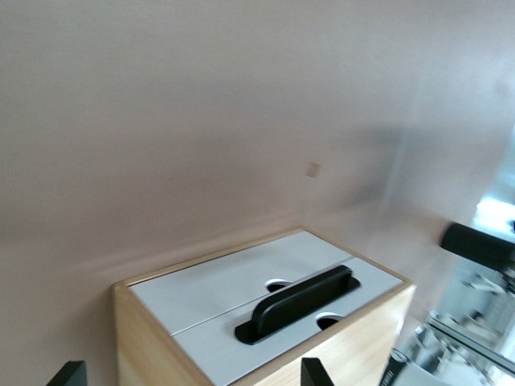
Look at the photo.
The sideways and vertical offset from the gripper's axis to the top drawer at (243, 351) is 0.03 metres to the right and 0.07 metres down.
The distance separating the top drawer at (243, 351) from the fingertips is 0.20 metres.
